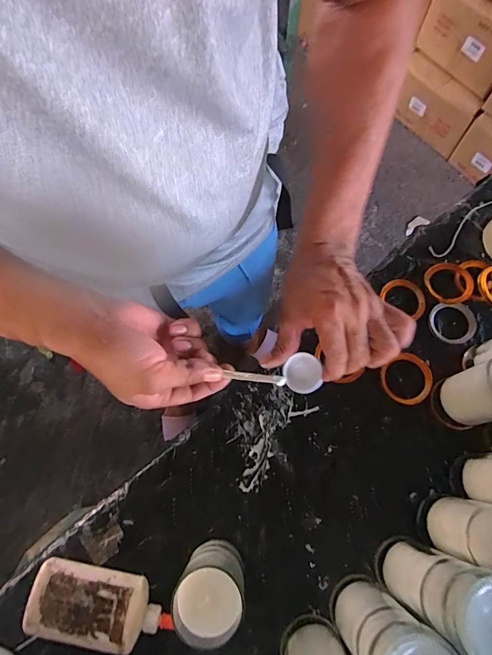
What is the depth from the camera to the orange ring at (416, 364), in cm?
56.0
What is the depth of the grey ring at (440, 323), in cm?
59.1
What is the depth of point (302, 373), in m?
0.39
